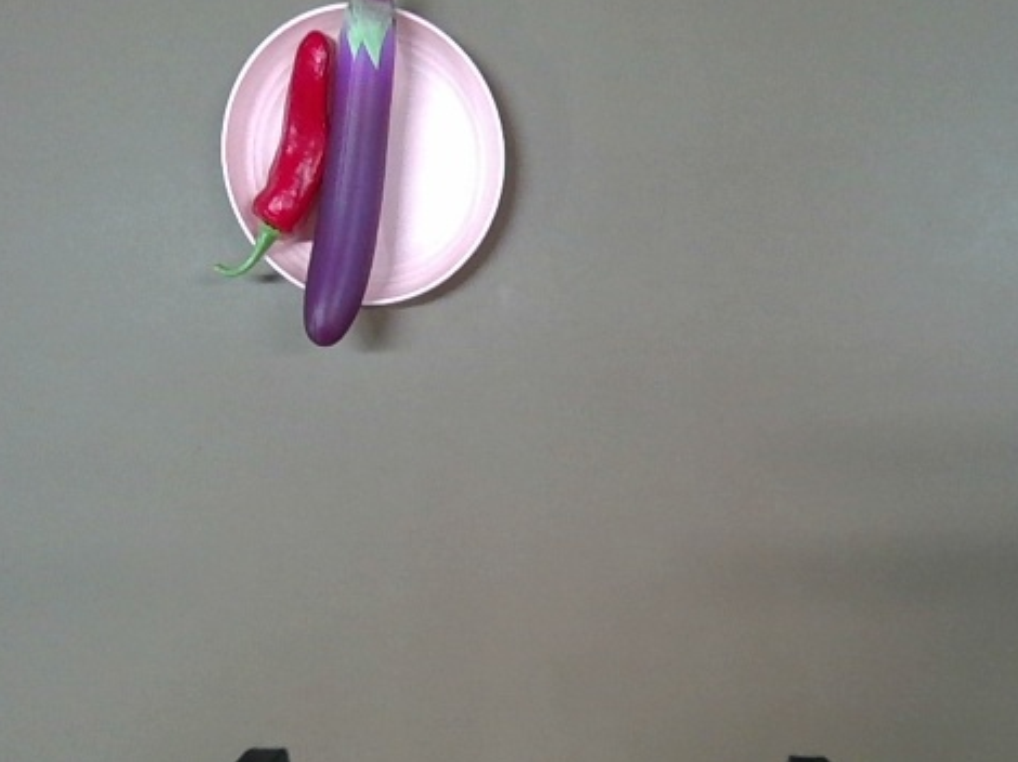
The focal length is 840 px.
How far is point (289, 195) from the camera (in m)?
0.565
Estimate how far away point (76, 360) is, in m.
0.638
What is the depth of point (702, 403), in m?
0.622
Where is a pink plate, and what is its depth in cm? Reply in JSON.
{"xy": [442, 191], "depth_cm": 59.5}
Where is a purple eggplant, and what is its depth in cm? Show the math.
Location: (360, 94)
Endpoints: (328, 149), (386, 156)
Size in pixels = sqrt((386 - 328)^2 + (156 - 149)^2) = 58 px
Actual size: about 3.7 cm
Depth = focal length * actual size / size in pixels = 840 * 3.7 / 58 = 53.6 cm
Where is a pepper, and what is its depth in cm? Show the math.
Location: (284, 202)
Endpoints: (252, 267), (333, 52)
Size in pixels = sqrt((333 - 252)^2 + (267 - 52)^2) = 230 px
Actual size: about 15.4 cm
Depth = focal length * actual size / size in pixels = 840 * 15.4 / 230 = 56.2 cm
